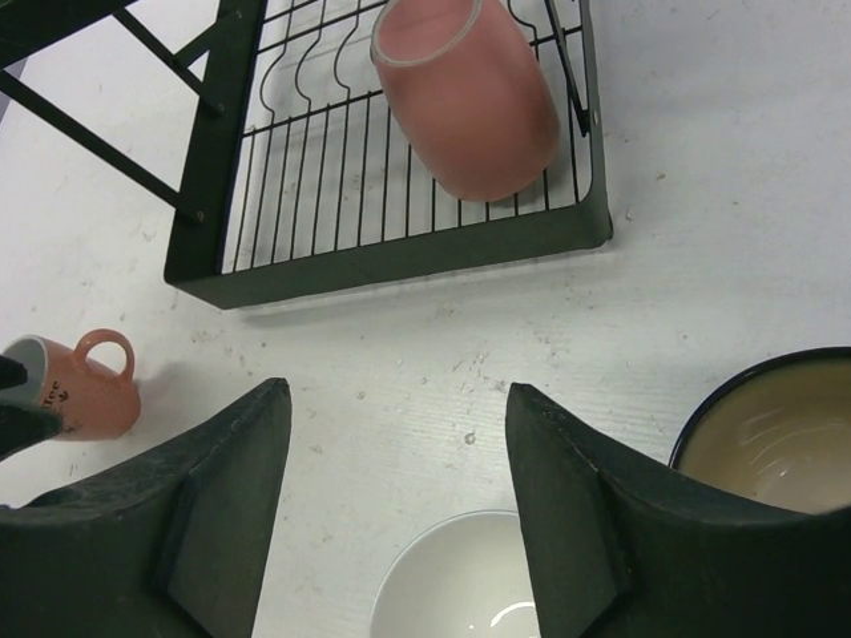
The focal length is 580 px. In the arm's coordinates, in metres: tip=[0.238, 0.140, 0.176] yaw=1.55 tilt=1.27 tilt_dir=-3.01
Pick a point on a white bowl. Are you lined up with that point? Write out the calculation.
White bowl: at (456, 592)
Where the gripper would land if lowered vertically: (555, 464)
Error right in the picture ≈ -0.044 m
Error up in the picture ≈ -0.059 m
Picture right, in the arm's axes = (cos(yaw), sin(yaw)) = (cos(1.55), sin(1.55)) = (0.021, 1.000)
Picture up, in the arm's axes = (-sin(yaw), cos(yaw)) = (-1.000, 0.021)
Move = error right × picture right + error up × picture up = -0.044 × (0.021, 1.000) + (-0.059) × (-1.000, 0.021) = (0.058, -0.045) m
Target = tip + move = (0.238, 0.140) + (0.058, -0.045) = (0.296, 0.095) m
Distance to move = √(0.058² + (-0.045)²) = 0.073 m
Lined up (within 0.02 m)? 0.073 ≥ 0.02, so no
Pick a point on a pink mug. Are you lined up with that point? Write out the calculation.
Pink mug: at (464, 87)
Where the gripper would land if lowered vertically: (555, 464)
Error right in the picture ≈ -0.002 m
Error up in the picture ≈ 0.162 m
Picture right, in the arm's axes = (cos(yaw), sin(yaw)) = (cos(1.55), sin(1.55)) = (0.021, 1.000)
Picture up, in the arm's axes = (-sin(yaw), cos(yaw)) = (-1.000, 0.021)
Move = error right × picture right + error up × picture up = -0.002 × (0.021, 1.000) + 0.162 × (-1.000, 0.021) = (-0.162, 0.001) m
Target = tip + move = (0.238, 0.140) + (-0.162, 0.001) = (0.076, 0.141) m
Distance to move = √((-0.162)² + 0.001²) = 0.162 m
Lined up (within 0.02 m)? 0.162 ≥ 0.02, so no
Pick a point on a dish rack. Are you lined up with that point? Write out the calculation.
Dish rack: at (327, 215)
Where the gripper would land if lowered vertically: (555, 464)
Error right in the picture ≈ -0.152 m
Error up in the picture ≈ 0.190 m
Picture right, in the arm's axes = (cos(yaw), sin(yaw)) = (cos(1.55), sin(1.55)) = (0.021, 1.000)
Picture up, in the arm's axes = (-sin(yaw), cos(yaw)) = (-1.000, 0.021)
Move = error right × picture right + error up × picture up = -0.152 × (0.021, 1.000) + 0.190 × (-1.000, 0.021) = (-0.193, -0.148) m
Target = tip + move = (0.238, 0.140) + (-0.193, -0.148) = (0.045, -0.008) m
Distance to move = √((-0.193)² + (-0.148)²) = 0.243 m
Lined up (within 0.02 m)? 0.243 ≥ 0.02, so no
